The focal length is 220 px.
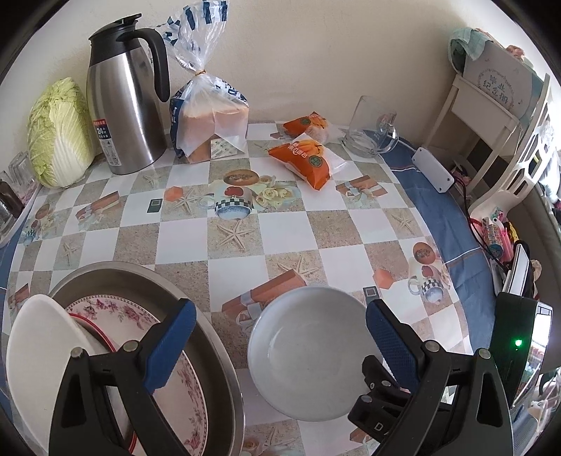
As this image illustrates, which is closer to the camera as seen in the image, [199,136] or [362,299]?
[362,299]

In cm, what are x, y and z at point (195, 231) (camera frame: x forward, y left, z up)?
(25.6, 10.6, 1.2)

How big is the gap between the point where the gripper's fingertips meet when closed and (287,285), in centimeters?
10.6

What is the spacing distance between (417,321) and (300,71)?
49.2cm

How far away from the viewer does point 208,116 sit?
0.25 m

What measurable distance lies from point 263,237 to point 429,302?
0.817 ft

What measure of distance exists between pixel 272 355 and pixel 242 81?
46.2 centimetres

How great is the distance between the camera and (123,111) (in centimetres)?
21.6

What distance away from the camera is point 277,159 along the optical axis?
0.33m

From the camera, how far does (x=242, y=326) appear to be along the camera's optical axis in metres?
0.20

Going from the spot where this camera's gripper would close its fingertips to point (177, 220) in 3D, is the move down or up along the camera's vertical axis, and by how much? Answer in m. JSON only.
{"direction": "up", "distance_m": 0.062}

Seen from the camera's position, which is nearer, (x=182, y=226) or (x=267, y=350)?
(x=267, y=350)

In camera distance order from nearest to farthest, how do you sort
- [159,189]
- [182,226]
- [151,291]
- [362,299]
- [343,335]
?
[151,291], [343,335], [362,299], [182,226], [159,189]

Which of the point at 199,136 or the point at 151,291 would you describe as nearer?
the point at 151,291

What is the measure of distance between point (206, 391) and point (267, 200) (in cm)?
24.4

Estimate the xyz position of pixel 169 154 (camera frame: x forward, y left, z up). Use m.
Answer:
(0.338, 0.203, 0.160)

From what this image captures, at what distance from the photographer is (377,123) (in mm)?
353

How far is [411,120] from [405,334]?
646mm

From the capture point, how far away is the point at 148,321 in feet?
0.48

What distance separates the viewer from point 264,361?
0.16 metres

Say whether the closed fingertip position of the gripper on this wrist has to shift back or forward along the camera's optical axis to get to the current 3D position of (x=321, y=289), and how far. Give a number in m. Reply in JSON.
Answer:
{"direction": "forward", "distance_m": 0.052}

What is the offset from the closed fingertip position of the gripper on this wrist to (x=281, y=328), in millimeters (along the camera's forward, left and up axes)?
(54, -1, -45)

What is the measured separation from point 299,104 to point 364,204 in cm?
28.0

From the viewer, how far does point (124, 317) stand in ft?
0.49

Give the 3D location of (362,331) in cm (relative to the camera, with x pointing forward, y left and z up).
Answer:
(17.0, -7.4, -8.1)

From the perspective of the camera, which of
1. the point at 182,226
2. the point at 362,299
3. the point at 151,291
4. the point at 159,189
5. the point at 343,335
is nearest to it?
the point at 151,291

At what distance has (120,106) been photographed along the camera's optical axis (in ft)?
0.68
